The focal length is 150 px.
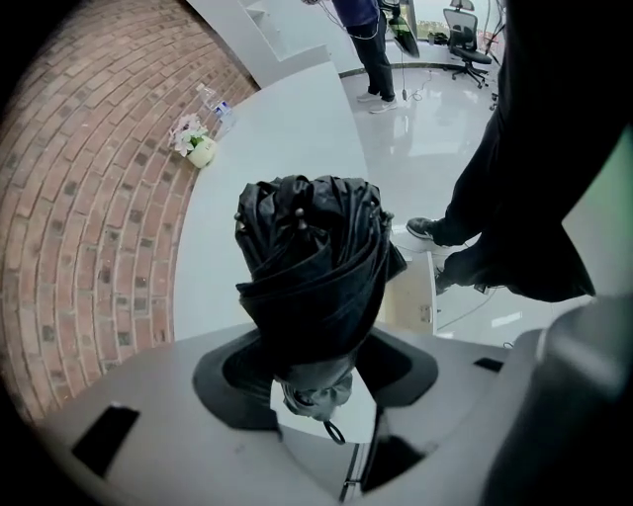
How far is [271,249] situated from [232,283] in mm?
262

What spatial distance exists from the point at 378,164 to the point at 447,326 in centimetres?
127.6

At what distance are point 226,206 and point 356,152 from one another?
32.8cm

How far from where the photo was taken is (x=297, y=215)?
7.0 centimetres

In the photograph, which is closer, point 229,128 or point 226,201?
point 226,201

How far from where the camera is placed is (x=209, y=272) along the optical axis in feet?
1.023

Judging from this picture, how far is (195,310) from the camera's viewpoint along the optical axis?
0.308m

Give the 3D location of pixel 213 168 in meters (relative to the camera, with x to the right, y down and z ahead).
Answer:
(-0.370, -0.292, 0.426)

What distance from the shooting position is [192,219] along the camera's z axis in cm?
39.9

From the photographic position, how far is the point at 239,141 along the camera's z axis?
1.320ft

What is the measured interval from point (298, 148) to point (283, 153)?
1.52 inches

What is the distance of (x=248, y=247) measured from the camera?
0.073 metres

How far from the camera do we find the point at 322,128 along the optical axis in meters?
0.284

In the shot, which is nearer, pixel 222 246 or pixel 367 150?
pixel 222 246

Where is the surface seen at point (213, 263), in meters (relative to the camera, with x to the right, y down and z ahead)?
(-0.249, 0.030, 0.312)

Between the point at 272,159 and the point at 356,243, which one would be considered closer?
the point at 356,243

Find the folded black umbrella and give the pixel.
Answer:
(312, 257)

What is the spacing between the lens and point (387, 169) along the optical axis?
1006 millimetres
